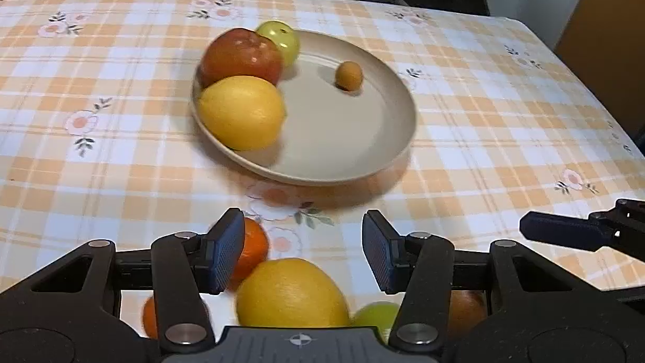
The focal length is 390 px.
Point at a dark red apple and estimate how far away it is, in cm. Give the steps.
Location: (237, 52)
Edges: (202, 58), (281, 55)
Span in pixels = sqrt((281 - 202)^2 + (58 - 55)^2) = 79 px
Actual span: about 6.5 cm
Depth = focal length * actual span / span in pixels = 390 * 6.5 / 79 = 32.1 cm
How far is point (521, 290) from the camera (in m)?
0.067
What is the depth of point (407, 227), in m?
0.279
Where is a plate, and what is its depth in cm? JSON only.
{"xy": [337, 137], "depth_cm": 33.0}
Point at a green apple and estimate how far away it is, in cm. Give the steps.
Location: (278, 28)
Edges: (266, 21), (296, 58)
Span in pixels = sqrt((296 - 266)^2 + (58 - 21)^2) = 48 px
Actual span: about 4.5 cm
Depth = focal length * actual span / span in pixels = 390 * 4.5 / 48 = 36.6 cm
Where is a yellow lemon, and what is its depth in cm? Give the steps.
Location: (244, 111)
Edges: (198, 113), (285, 113)
Span in pixels = 285 - 198 = 87 px
Actual span: about 6.3 cm
Depth = focal length * actual span / span in pixels = 390 * 6.3 / 87 = 28.2 cm
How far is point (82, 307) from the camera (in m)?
0.061
